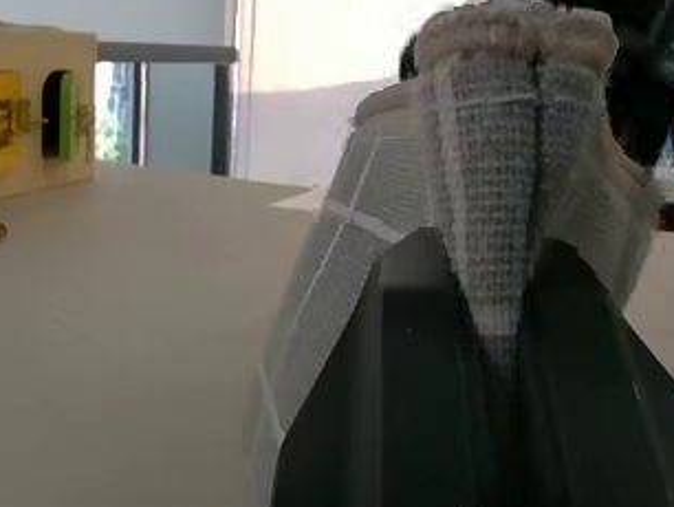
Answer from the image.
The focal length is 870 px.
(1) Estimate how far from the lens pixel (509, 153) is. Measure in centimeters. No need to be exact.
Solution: That's 8 cm.
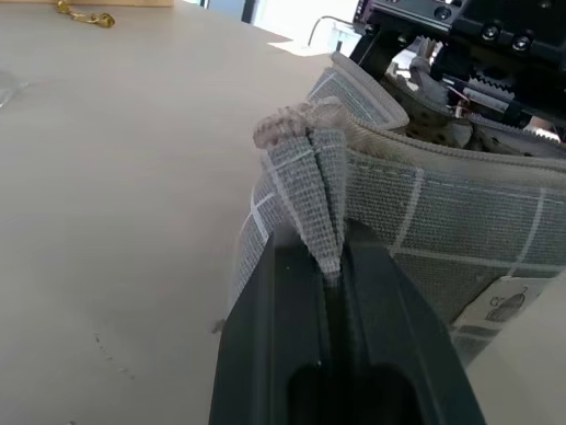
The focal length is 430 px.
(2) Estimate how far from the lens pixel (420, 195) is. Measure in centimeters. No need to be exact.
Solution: That's 10 cm.
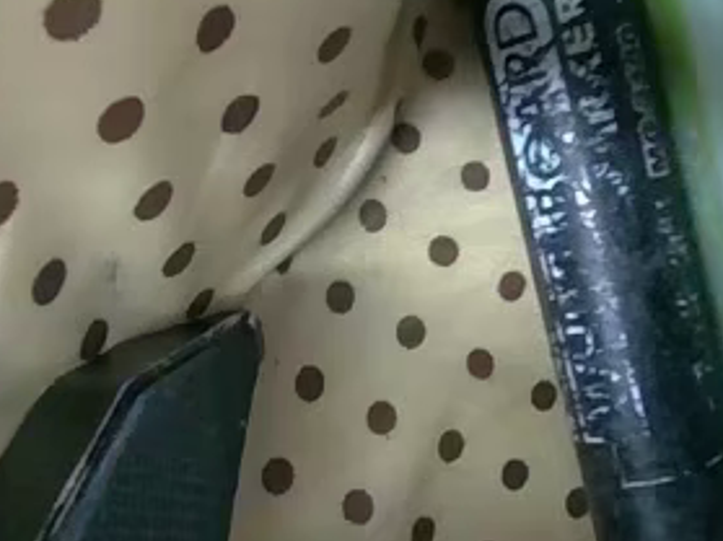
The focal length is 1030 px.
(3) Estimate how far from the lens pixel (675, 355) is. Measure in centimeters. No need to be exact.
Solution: That's 11 cm.
